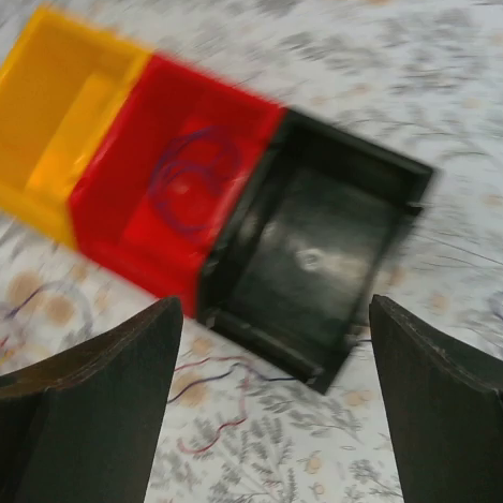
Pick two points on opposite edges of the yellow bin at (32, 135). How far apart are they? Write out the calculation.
Real span ≈ 19.0 cm
Opposite edges: (8, 211), (82, 25)
Span in pixels = √((82 - 8)² + (211 - 25)²) = 200 px
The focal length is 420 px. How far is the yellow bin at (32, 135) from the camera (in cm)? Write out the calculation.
Depth = focal length · real span / span in pixels = 420 · 19.0 / 200 = 39.9 cm
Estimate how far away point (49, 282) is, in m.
0.402
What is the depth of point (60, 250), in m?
0.406
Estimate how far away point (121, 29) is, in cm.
44.0
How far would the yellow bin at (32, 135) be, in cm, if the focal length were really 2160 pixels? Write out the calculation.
Depth = focal length · real span / span in pixels = 2160 · 19.0 / 200 = 205.2 cm
